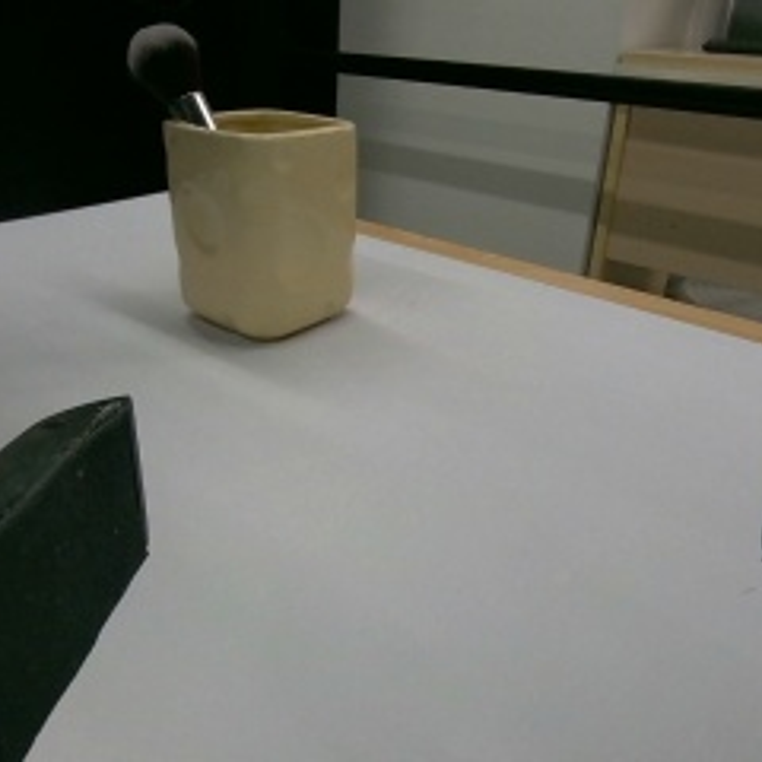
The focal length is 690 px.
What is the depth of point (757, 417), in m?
0.331
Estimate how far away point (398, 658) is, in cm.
19.7
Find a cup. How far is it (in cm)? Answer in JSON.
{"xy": [261, 169], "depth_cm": 33.4}
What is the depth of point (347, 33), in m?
1.690
